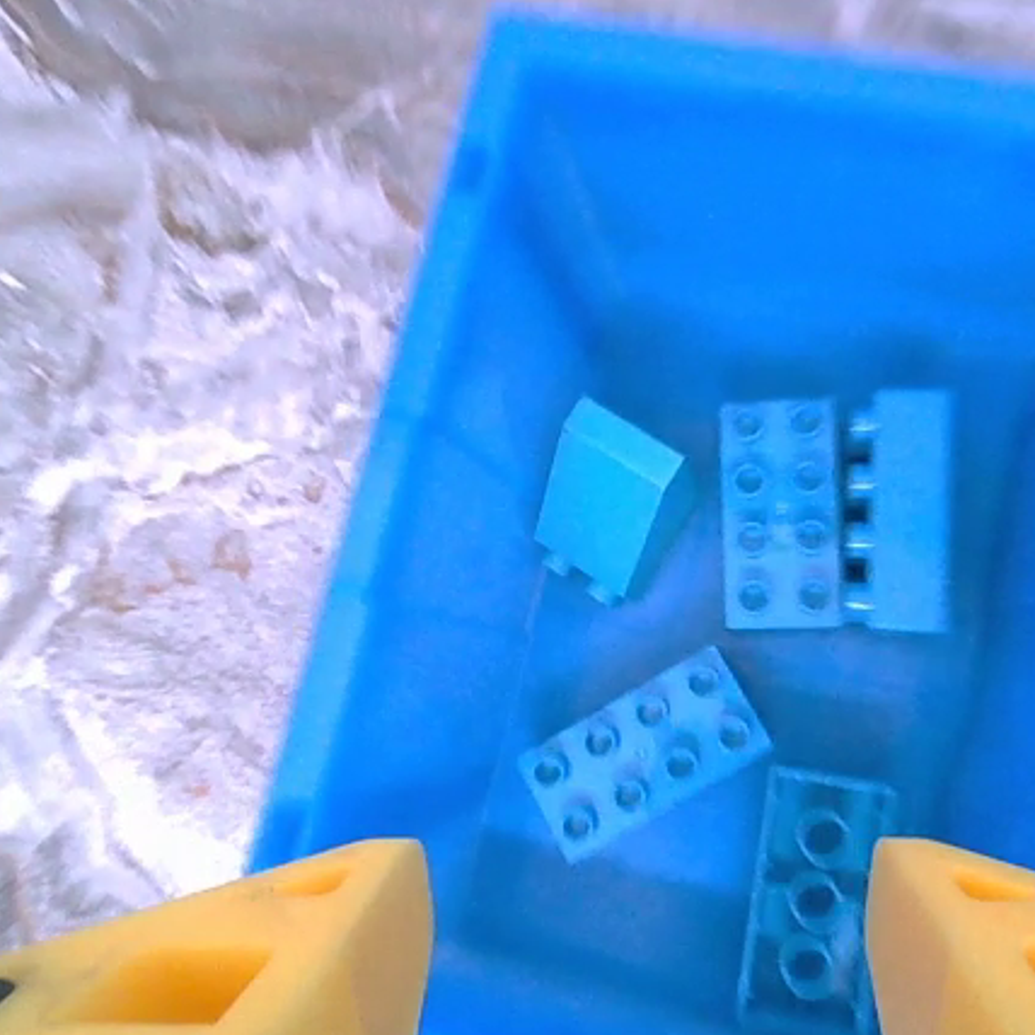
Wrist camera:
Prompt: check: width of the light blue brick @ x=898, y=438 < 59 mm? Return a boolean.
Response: true

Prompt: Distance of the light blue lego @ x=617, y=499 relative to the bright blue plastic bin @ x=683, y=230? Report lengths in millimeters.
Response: About 69 mm.

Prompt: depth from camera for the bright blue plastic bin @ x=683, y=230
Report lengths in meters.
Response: Around 0.235 m.

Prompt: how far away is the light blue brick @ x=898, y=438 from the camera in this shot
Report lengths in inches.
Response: The depth is 9.7 in.

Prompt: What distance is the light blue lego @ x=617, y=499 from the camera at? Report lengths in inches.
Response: The depth is 9.7 in.

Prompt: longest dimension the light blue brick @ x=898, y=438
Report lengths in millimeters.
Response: It's about 63 mm long.

